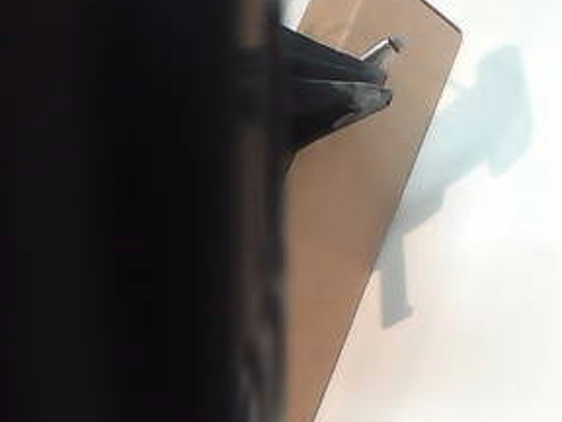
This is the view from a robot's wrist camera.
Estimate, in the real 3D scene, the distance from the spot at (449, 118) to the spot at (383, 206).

59 mm

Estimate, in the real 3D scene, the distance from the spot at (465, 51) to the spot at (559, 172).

136 mm

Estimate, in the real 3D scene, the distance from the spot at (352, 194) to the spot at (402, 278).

52 mm

